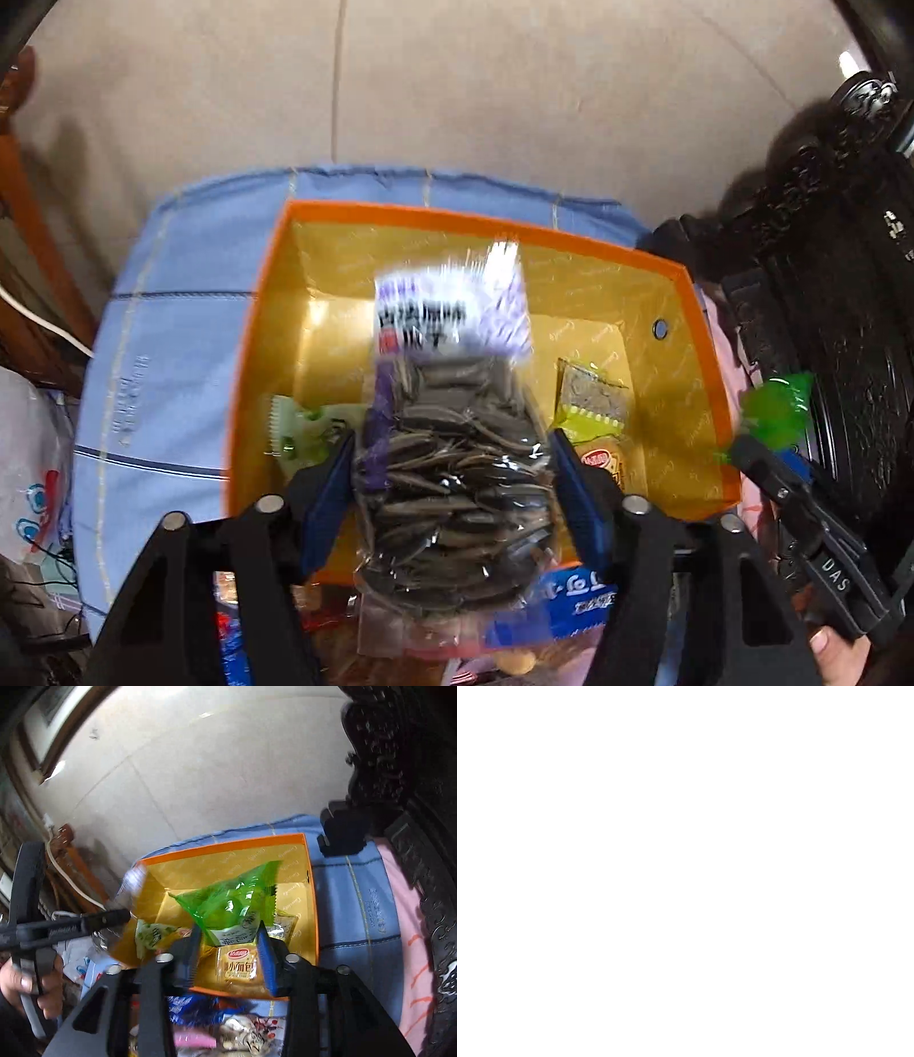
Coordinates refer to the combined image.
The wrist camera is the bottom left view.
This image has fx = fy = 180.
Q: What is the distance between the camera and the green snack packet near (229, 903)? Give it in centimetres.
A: Roughly 9 cm
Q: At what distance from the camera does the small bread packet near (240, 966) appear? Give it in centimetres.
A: Roughly 24 cm
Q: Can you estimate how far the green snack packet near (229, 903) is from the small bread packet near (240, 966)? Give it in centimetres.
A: Roughly 19 cm
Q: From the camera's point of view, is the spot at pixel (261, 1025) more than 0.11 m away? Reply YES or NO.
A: YES
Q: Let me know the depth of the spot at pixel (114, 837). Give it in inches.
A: Roughly 20 in
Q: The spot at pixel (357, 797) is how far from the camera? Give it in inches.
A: Roughly 9 in
